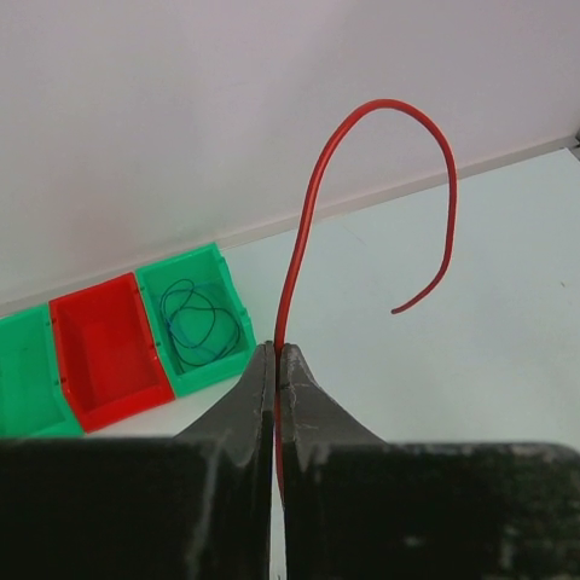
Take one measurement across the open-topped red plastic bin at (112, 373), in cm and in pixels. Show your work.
Actual span ≈ 18.4 cm
Opposite edges: (84, 290), (126, 417)
Apparent span = √((126 − 84)² + (417 − 290)²) = 134 px
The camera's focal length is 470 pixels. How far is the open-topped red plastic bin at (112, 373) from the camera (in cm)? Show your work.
Depth = focal length × actual span / apparent span = 470 × 18.4 / 134 = 64.5 cm
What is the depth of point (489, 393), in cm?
61.7
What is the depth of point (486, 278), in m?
0.70
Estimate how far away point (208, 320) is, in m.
0.69
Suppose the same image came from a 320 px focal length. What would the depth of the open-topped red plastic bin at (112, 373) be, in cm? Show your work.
Depth = focal length × actual span / apparent span = 320 × 18.4 / 134 = 43.9 cm
